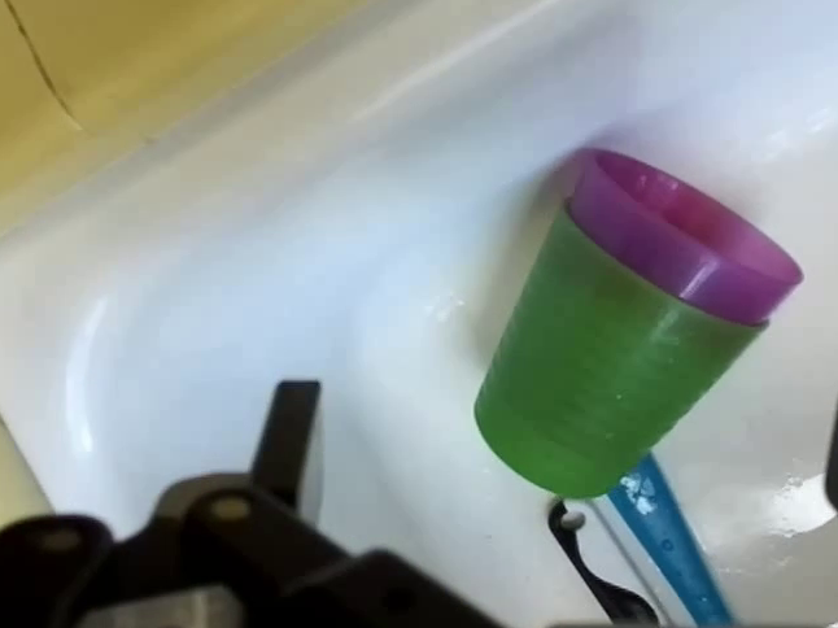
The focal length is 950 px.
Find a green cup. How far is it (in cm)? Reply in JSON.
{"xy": [610, 360], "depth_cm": 29.0}
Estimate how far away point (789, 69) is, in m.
0.323
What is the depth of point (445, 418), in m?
0.375
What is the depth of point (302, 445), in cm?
13.3
